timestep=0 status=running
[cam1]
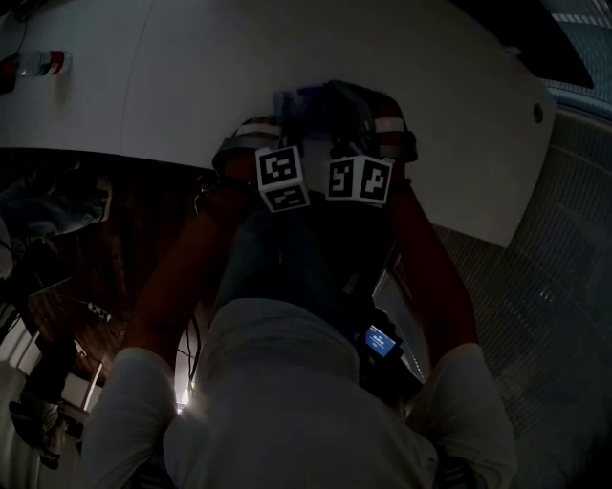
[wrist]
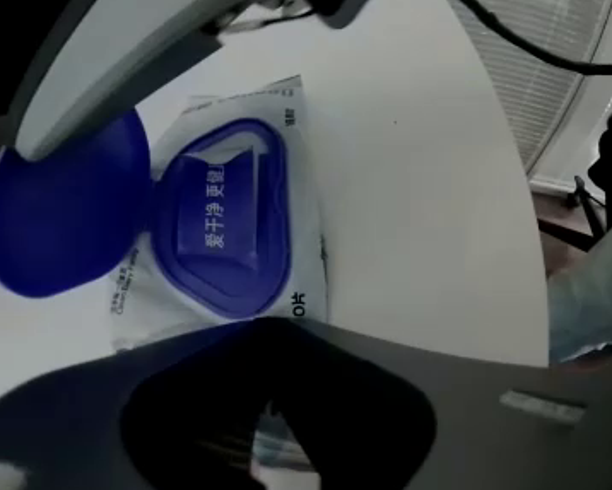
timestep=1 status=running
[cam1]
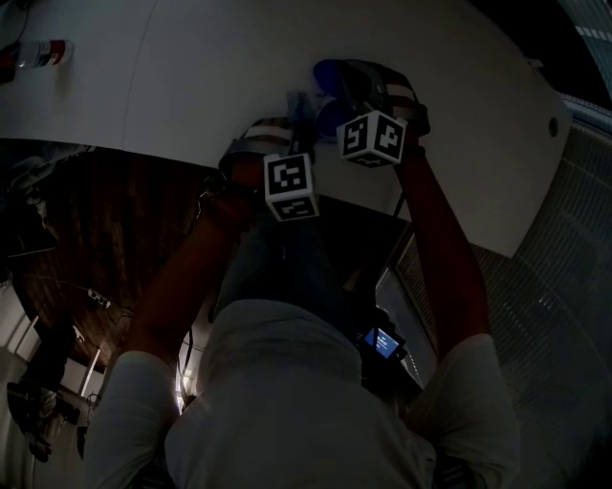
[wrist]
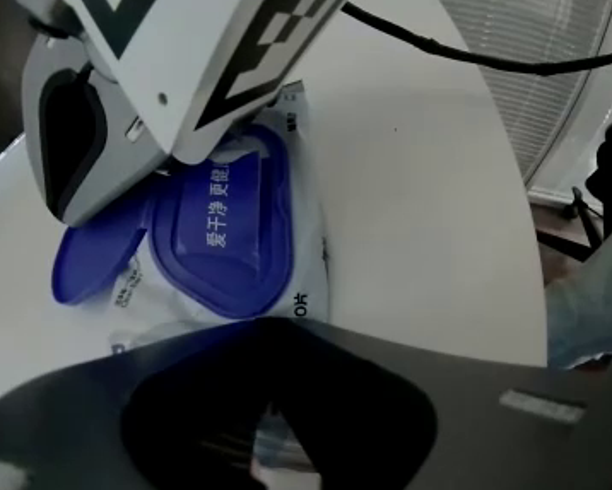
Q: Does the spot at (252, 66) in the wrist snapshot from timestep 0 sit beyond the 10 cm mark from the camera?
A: yes
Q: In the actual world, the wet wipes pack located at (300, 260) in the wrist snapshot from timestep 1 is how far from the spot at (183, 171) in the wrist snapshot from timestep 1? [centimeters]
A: I get 7.8 cm.
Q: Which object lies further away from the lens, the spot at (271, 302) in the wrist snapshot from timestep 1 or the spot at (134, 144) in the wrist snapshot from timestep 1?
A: The spot at (271, 302) in the wrist snapshot from timestep 1, by depth.
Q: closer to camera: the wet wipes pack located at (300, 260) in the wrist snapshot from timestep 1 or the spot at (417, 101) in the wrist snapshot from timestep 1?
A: That's the wet wipes pack located at (300, 260) in the wrist snapshot from timestep 1.
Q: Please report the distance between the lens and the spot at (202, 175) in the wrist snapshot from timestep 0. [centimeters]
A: Around 12.7 cm.
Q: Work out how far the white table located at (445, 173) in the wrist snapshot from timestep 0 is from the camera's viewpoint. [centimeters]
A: 14.6 cm.
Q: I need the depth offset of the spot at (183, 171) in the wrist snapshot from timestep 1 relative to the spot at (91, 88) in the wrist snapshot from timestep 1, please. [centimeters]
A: 4.9 cm more distance.
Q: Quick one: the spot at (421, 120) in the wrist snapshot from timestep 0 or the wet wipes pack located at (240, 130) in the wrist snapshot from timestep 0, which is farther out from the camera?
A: the spot at (421, 120) in the wrist snapshot from timestep 0
